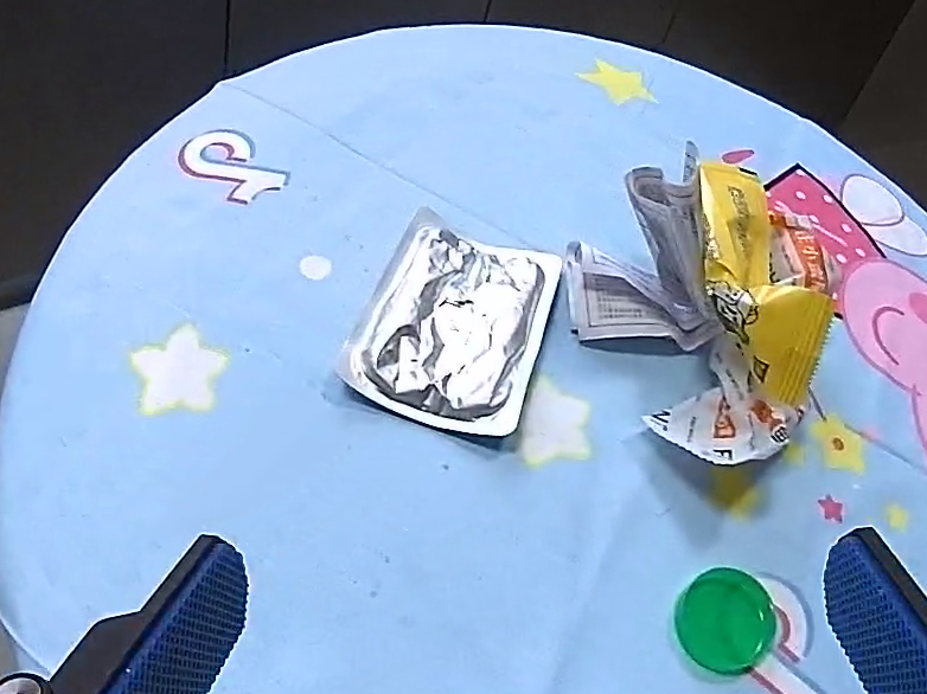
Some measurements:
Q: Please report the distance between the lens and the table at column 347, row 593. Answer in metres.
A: 0.208 m.
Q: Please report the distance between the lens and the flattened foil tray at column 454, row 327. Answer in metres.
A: 0.272 m.
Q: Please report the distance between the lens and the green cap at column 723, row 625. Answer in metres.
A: 0.231 m.
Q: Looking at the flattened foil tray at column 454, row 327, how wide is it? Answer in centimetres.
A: 6.6 cm.
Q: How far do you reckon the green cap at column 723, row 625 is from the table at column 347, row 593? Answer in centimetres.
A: 12.5 cm.
